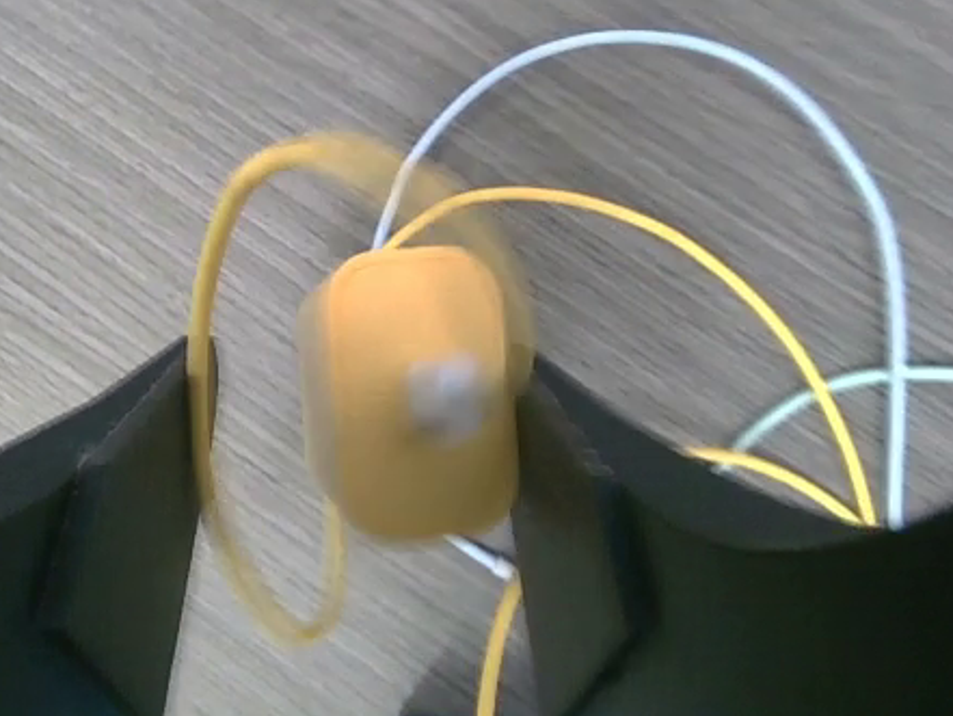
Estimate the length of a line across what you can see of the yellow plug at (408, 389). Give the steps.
Real size: about 4.6 cm
Opposite edges: (399, 250), (418, 540)
Size in pixels = sqrt((418 - 399)^2 + (540 - 250)^2) = 291 px
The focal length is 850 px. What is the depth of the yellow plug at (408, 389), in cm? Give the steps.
Distance from the camera = focal length * real size / size in pixels = 850 * 4.6 / 291 = 13.4 cm
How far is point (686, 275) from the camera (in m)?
0.208
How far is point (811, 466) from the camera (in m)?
0.204
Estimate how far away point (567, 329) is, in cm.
21.2
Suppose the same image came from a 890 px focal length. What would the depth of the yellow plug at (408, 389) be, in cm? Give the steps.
Distance from the camera = focal length * real size / size in pixels = 890 * 4.6 / 291 = 14.1 cm
